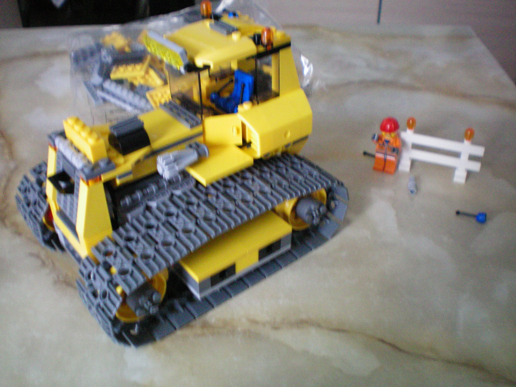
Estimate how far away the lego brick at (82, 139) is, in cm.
28.8
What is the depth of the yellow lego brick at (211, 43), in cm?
30.8
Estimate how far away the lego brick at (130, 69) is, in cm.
53.9
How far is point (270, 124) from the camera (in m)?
0.32
